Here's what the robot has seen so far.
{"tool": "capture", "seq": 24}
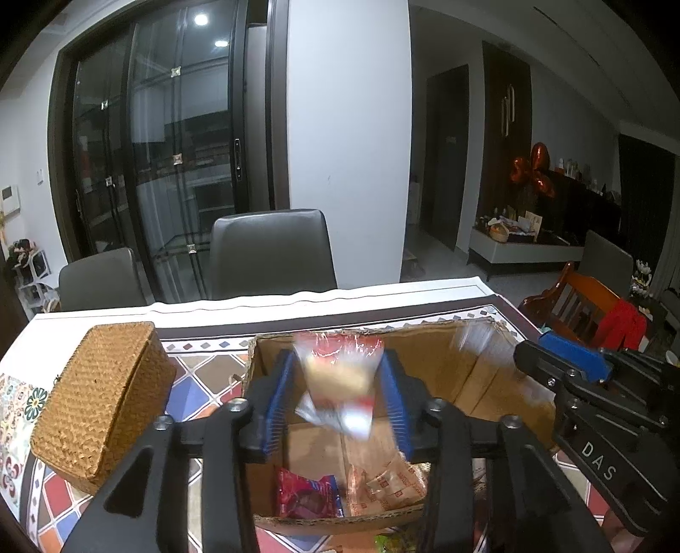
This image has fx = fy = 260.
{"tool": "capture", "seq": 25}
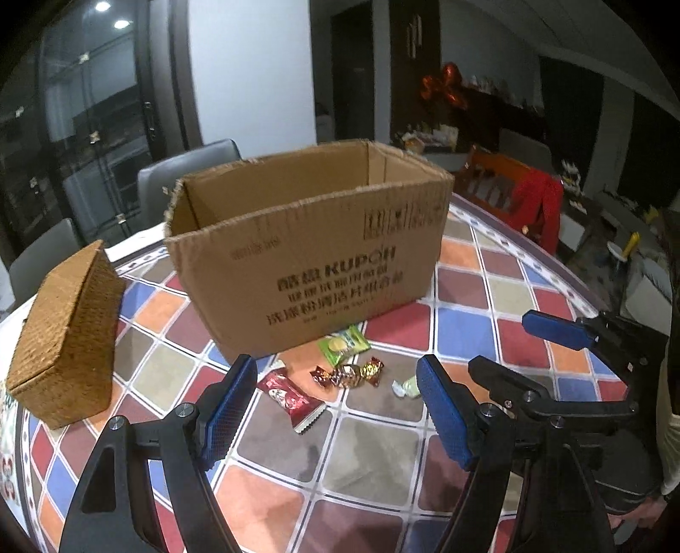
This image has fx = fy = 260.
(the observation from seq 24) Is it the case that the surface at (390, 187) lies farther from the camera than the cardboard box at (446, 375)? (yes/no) Yes
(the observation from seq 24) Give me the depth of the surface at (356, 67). Close to 882 mm.
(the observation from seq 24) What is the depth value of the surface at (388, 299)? The camera is 548 mm from the surface at (388, 299).
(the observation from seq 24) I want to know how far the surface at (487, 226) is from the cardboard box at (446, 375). approx 2246 mm
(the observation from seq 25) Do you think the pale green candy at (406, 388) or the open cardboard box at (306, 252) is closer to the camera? The open cardboard box is closer.
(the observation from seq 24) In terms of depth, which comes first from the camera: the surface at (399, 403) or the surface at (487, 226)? The surface at (399, 403) is nearer.
